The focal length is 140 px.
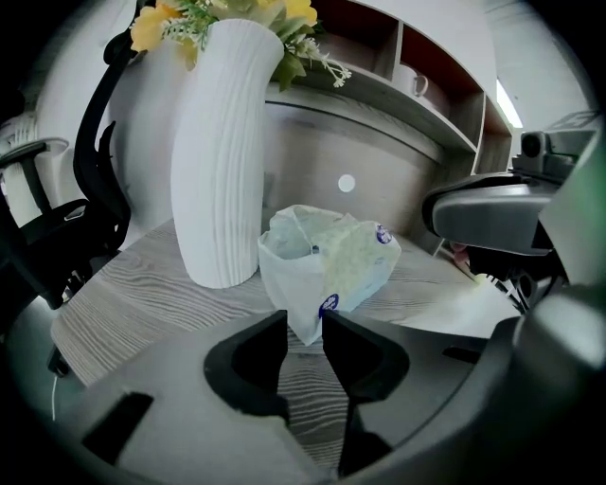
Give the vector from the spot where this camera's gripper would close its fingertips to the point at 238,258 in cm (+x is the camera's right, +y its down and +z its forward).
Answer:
(-7.4, -3.7, 2.6)

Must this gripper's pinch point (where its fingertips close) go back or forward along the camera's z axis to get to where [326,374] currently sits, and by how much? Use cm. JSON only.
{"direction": "back", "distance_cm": 2.1}

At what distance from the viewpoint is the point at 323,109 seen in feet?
0.89

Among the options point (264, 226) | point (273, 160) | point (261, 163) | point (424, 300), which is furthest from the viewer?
point (273, 160)

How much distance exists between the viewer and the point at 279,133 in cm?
30.7

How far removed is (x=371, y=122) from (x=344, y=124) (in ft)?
0.23

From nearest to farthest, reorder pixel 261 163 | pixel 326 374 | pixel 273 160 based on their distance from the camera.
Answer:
pixel 326 374
pixel 261 163
pixel 273 160

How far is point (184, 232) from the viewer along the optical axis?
0.11 meters

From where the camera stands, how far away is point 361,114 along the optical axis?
270 millimetres

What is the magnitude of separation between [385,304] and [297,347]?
0.12 m

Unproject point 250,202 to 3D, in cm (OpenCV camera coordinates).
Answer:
(-4.6, -3.4, 11.7)

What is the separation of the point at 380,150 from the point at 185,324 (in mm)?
504

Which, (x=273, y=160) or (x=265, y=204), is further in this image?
(x=265, y=204)

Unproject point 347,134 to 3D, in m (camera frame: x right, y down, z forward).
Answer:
(0.113, -0.274, 0.309)

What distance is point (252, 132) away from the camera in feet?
0.30

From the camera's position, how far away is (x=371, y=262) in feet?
0.43

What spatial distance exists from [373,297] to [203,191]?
0.710 feet

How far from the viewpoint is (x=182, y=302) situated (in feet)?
0.36

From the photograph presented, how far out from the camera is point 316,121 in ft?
0.96

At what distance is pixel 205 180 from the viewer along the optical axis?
8.8 cm

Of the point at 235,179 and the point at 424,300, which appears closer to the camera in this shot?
the point at 235,179

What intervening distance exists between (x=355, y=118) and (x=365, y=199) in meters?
0.22

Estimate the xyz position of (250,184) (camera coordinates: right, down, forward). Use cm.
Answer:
(-4.4, -4.8, 11.0)

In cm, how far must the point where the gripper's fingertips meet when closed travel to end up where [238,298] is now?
8.1

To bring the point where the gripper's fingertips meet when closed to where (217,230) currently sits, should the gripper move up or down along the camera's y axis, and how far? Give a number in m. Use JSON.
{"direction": "up", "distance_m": 0.063}
